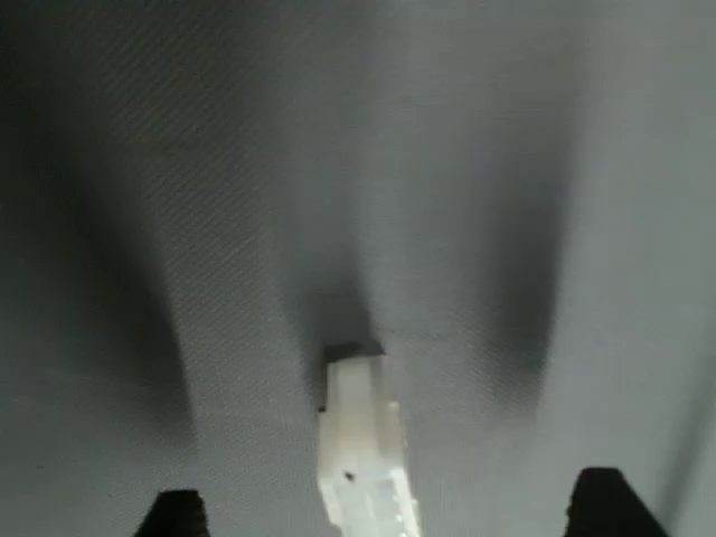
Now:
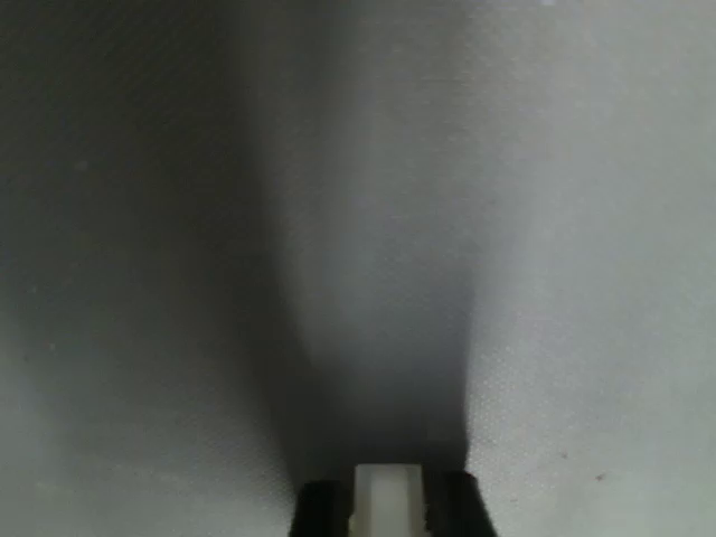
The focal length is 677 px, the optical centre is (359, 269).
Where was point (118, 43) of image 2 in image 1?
out of view
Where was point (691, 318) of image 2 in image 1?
[595, 210]
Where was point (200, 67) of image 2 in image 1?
out of view
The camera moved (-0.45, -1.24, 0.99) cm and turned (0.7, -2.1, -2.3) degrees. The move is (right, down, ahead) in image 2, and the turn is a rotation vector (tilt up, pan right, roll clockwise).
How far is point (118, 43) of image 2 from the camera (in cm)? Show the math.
Same point in image 1: out of view, so can't triangulate
Estimated depth ≈ 7.2 cm
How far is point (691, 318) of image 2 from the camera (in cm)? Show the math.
Same point in image 1: (595, 210)
Lens distortion: small
Corrected for the turn = (595, 210) rotated by (-0.7, 2.1, 2.3) degrees = (625, 228)
Parallax in y = 228 − 318 = -90 px
Pixels from centre = 228 − 269 = -41 px
Depth = (focal length × move down − pixels from centre × move ahead) / parallax = (677 × (-1.24) − (-41) × 0.99) / (-90) = (-839.48 − (-40.59)) / (-90) = -798.89 / (-90) = 8.9 cm
